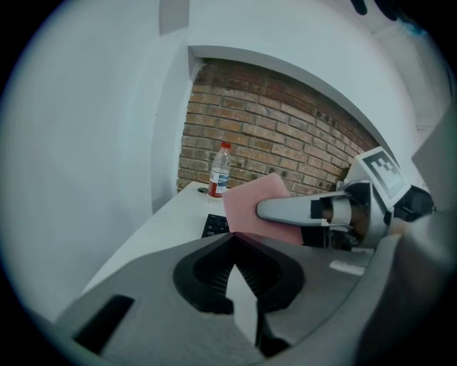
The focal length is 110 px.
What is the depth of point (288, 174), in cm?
57.3
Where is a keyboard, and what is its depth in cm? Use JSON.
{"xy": [216, 224], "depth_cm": 25.7}
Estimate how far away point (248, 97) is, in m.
0.468
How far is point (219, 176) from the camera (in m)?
0.355
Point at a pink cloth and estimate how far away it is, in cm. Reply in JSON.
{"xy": [241, 200], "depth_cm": 15.1}
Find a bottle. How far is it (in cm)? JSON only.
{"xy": [221, 164], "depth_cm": 35.2}
